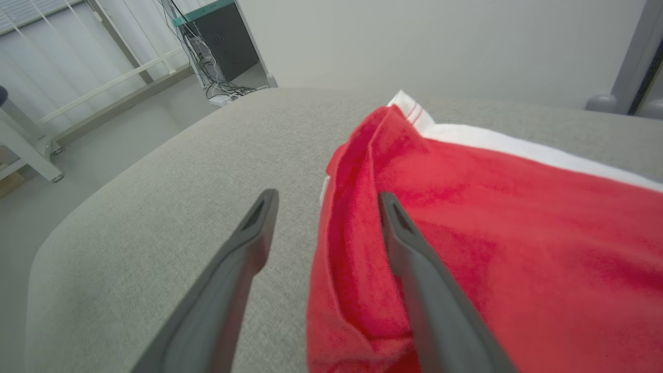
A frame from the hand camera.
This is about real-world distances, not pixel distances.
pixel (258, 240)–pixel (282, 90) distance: 0.481 metres
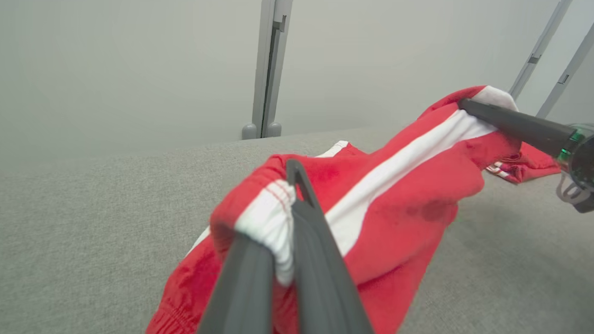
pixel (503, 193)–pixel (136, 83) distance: 0.652 metres
